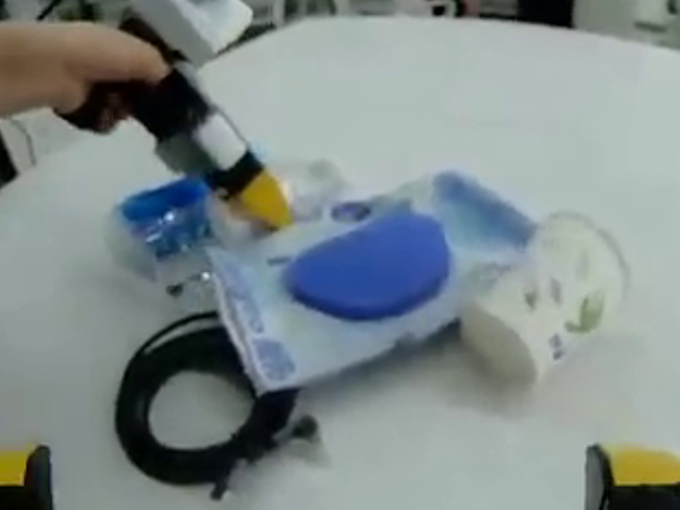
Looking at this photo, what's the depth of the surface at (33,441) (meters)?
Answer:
0.224 meters
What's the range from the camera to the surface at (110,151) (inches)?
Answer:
22.2 inches
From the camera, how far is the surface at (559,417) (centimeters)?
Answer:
21.2 centimeters
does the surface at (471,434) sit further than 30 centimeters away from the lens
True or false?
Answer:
False
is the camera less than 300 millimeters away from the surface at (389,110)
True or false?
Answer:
False
